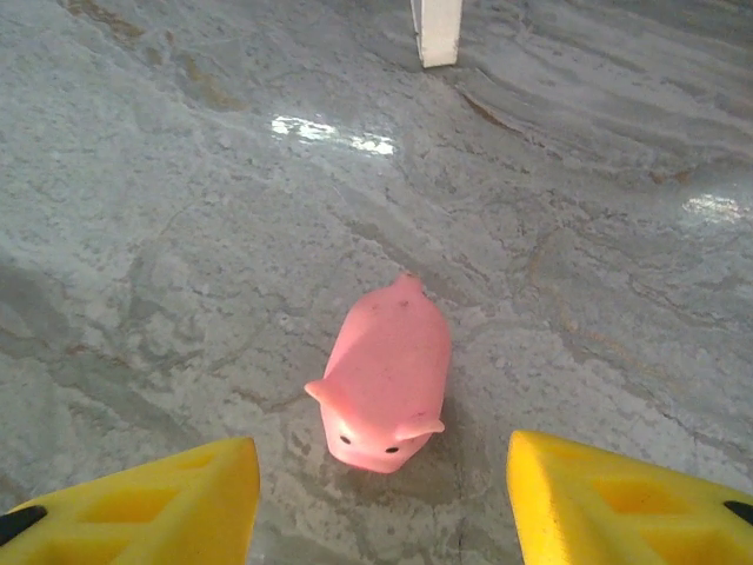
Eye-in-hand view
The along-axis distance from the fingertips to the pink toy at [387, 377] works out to 19mm.
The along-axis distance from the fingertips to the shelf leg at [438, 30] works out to 89mm.
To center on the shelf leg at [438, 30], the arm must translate right.
